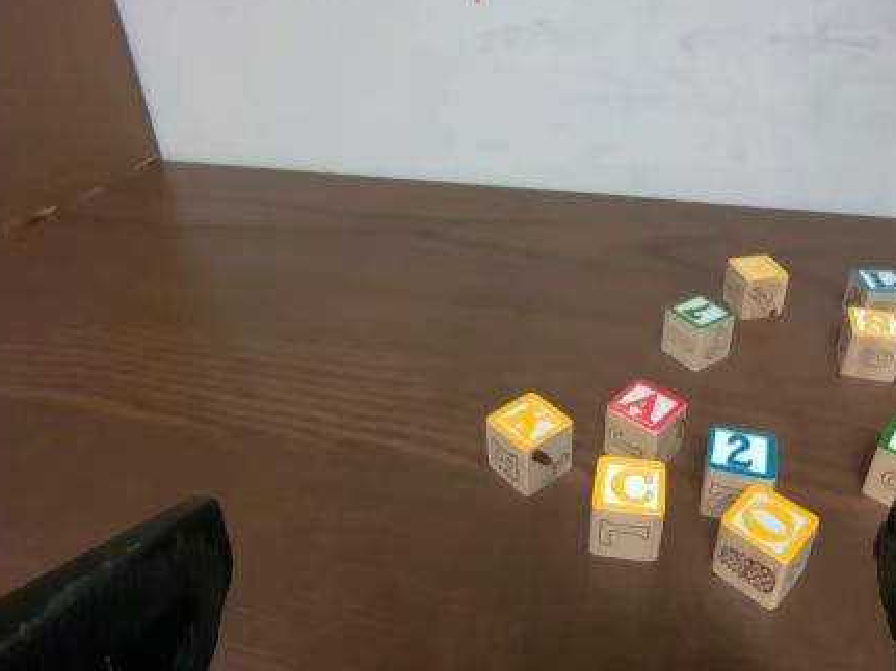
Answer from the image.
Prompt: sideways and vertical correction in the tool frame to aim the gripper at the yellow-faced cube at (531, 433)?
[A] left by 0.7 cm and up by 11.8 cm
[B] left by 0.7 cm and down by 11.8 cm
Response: B

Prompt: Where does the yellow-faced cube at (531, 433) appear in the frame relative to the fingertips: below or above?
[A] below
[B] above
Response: B

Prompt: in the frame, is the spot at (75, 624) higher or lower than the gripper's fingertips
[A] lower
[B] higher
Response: A

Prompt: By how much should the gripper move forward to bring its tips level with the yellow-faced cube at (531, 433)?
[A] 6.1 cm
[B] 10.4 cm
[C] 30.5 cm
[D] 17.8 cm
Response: D

